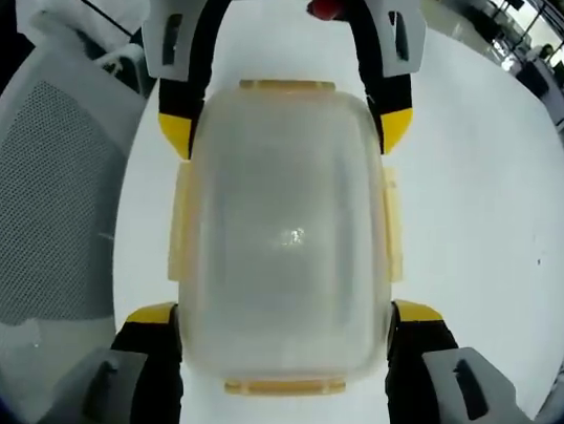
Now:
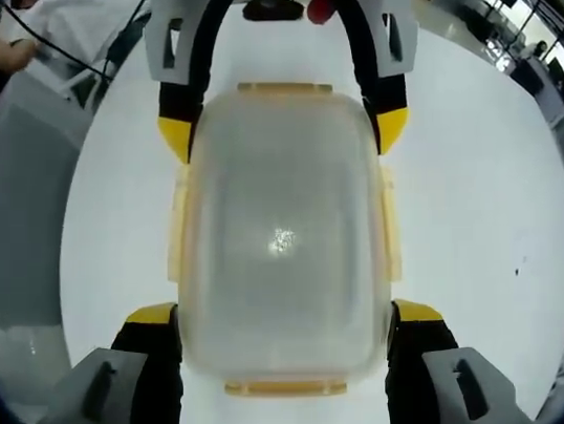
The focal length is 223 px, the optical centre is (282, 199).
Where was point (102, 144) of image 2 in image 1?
hidden
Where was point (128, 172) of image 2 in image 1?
hidden
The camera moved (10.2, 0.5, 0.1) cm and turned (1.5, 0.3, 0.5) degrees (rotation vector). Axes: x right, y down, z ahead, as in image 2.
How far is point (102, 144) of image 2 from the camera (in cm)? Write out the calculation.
Match in image 1: hidden, so can't triangulate
Depth by eye ≈ 20.2 cm
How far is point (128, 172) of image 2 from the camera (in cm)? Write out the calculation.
Match in image 1: hidden, so can't triangulate
Depth by eye ≈ 19.1 cm
